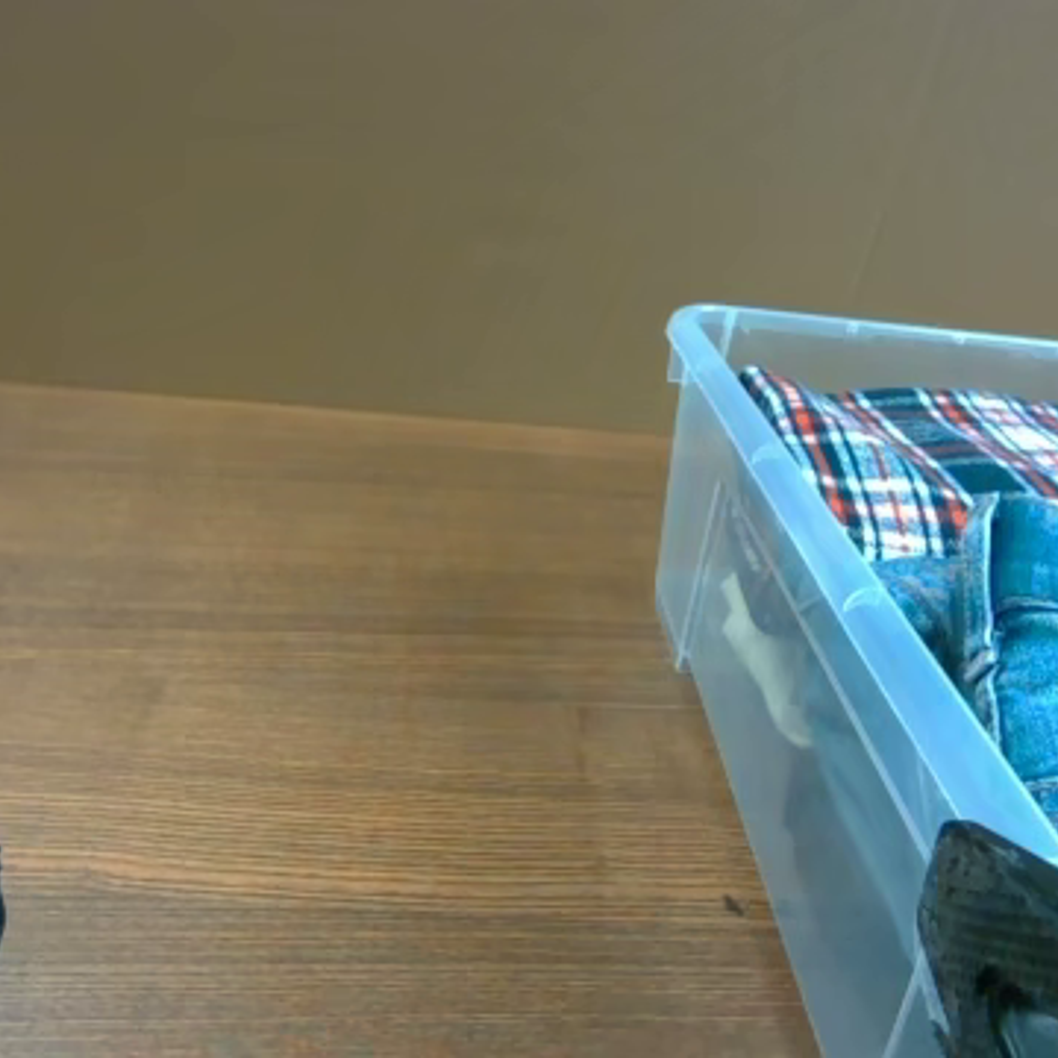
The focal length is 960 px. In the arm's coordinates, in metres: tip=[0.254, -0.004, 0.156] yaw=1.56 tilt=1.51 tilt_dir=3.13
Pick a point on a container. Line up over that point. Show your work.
Container: at (797, 612)
Going straight down, the gripper lands: below the image
Gap right in the image ≈ 0.095 m
Gap up in the image ≈ 0.148 m
Image right, in the arm's axes = (cos(yaw), sin(yaw)) = (cos(1.56), sin(1.56)) = (0.011, 1.000)
Image up, in the arm's axes = (-sin(yaw), cos(yaw)) = (-1.000, 0.011)
Move = gap right * image right + gap up * image up = 0.095 * (0.011, 1.000) + 0.148 * (-1.000, 0.011) = (-0.147, 0.097) m
Target = tip + move = (0.254, -0.004) + (-0.147, 0.097) = (0.107, 0.093) m
Distance to move = sqrt((-0.147)^2 + 0.097^2) = 0.176 m
Lined up already (within 0.02 m)? 0.176 >= 0.02, so no
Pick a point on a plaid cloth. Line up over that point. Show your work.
Plaid cloth: at (900, 451)
Going straight down, the gripper lands: below the image
Gap right in the image ≈ 0.154 m
Gap up in the image ≈ 0.236 m
Image right, in the arm's axes = (cos(yaw), sin(yaw)) = (cos(1.56), sin(1.56)) = (0.011, 1.000)
Image up, in the arm's axes = (-sin(yaw), cos(yaw)) = (-1.000, 0.011)
Move = gap right * image right + gap up * image up = 0.154 * (0.011, 1.000) + 0.236 * (-1.000, 0.011) = (-0.234, 0.157) m
Target = tip + move = (0.254, -0.004) + (-0.234, 0.157) = (0.020, 0.153) m
Distance to move = sqrt((-0.234)^2 + 0.157^2) = 0.282 m
Lined up already (within 0.02 m)? 0.282 >= 0.02, so no
